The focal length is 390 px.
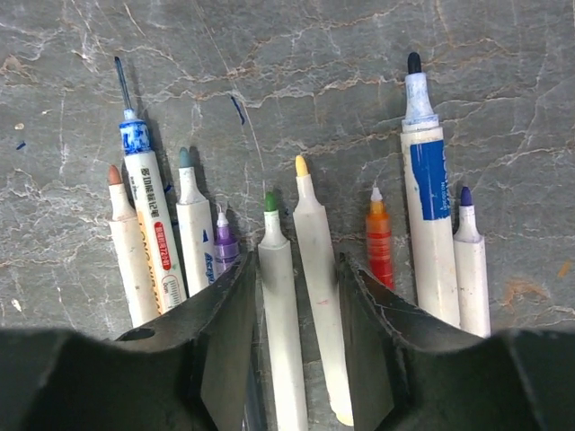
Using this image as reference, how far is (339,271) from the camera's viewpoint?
0.146 m

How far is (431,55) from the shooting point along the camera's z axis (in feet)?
0.456

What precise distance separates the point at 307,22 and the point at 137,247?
4.12 inches

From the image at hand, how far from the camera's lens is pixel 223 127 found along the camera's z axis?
14.8 centimetres

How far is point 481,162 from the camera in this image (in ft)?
0.478

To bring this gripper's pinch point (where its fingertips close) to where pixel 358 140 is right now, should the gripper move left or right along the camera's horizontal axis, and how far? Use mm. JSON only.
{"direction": "right", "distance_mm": 23}

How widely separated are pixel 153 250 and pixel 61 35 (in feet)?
0.281

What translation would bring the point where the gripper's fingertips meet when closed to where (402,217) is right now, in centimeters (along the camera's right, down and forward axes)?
(4.1, -1.6, 0.2)

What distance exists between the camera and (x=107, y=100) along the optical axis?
0.487 ft

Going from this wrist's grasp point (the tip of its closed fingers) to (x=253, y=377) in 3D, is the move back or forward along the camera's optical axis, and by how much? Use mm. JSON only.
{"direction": "forward", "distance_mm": 19}

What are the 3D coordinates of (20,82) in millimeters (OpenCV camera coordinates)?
(-100, -50, 149)

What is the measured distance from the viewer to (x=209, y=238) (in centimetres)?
15.1

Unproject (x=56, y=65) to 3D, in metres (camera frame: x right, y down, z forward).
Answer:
(-0.086, -0.056, 0.147)

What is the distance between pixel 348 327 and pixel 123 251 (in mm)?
90

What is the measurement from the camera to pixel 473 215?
14.4 cm

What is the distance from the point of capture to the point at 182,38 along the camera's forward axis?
5.61 inches

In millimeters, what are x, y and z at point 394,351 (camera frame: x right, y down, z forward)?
(16, 21, 59)

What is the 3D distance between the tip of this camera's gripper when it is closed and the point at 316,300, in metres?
0.017

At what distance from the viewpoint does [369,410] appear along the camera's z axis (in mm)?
78

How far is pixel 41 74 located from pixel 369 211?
0.440ft

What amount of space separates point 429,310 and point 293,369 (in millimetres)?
59

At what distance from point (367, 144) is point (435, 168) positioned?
0.088ft
